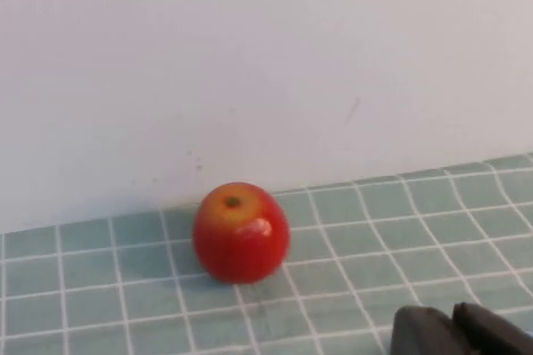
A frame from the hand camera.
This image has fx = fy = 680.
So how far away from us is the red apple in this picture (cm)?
~56.3 cm
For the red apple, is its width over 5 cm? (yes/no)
yes
